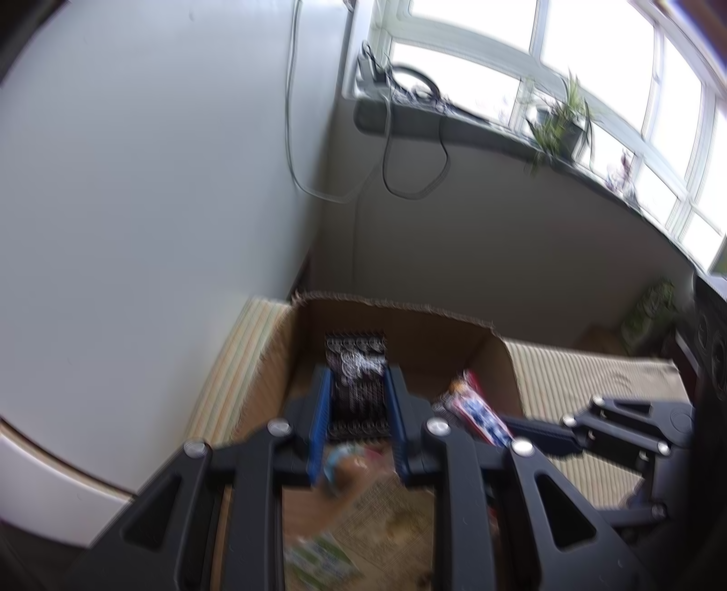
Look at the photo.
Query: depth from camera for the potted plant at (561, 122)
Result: 38.7 centimeters
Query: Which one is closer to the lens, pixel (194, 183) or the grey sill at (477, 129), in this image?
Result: pixel (194, 183)
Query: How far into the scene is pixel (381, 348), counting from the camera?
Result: 12.3 centimeters
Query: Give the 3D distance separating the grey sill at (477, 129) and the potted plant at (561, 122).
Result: 21.2 centimeters
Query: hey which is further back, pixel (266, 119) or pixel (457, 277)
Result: pixel (457, 277)
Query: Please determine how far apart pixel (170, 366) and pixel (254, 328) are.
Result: 11.1 centimeters
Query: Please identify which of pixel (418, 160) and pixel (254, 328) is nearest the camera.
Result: pixel (254, 328)
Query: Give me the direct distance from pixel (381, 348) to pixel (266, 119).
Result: 23.7 centimeters
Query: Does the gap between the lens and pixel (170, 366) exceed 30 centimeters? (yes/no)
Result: no
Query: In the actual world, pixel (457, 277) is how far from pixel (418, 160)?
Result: 30.3 centimeters
